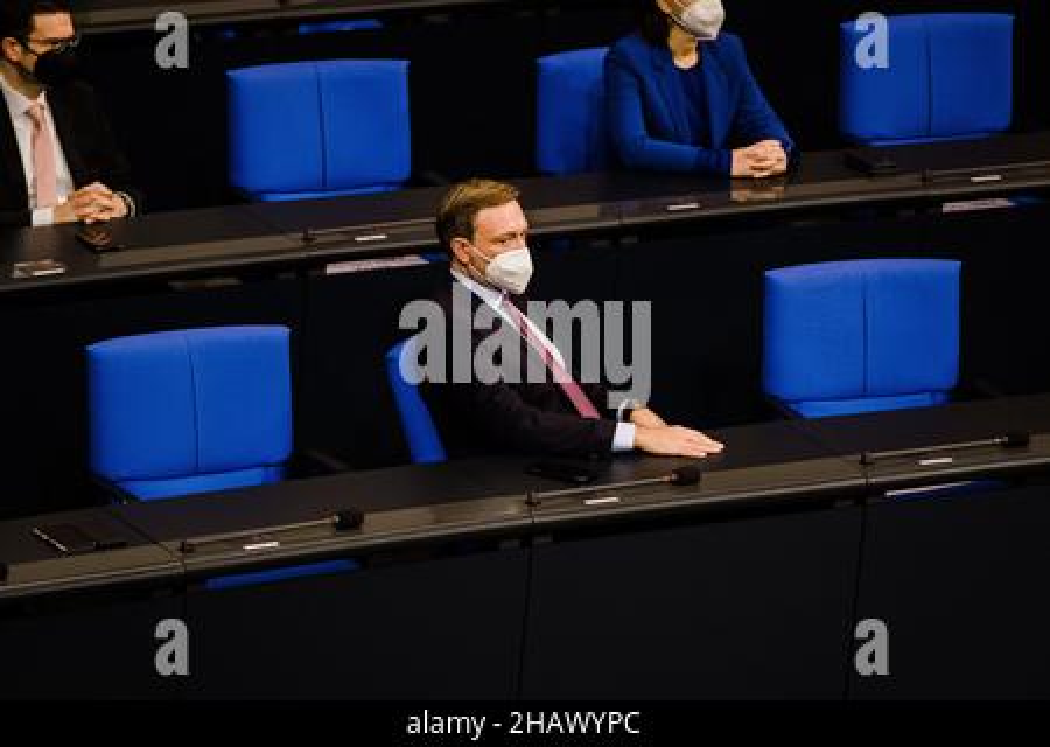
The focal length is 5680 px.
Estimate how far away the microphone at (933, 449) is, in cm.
1061.7
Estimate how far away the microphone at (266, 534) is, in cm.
989.1
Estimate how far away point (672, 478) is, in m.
10.273
